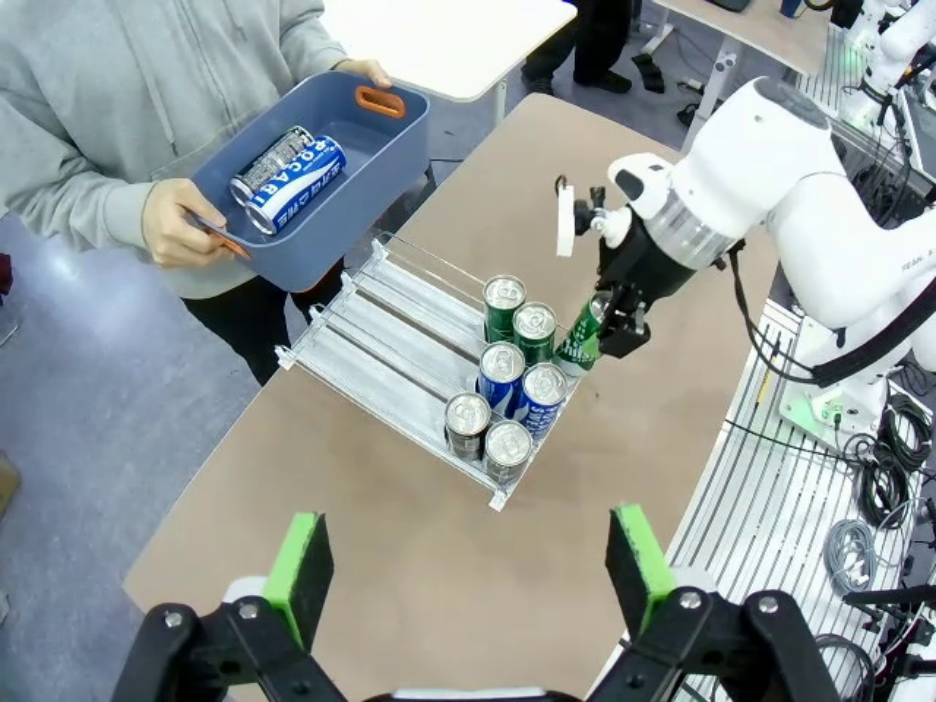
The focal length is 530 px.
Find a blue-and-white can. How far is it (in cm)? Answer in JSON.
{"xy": [502, 359], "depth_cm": 59.3}
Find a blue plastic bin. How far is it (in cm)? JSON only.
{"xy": [388, 117], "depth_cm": 63.7}
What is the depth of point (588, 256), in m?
0.83
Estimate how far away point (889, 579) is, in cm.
69.6
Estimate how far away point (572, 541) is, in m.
0.64
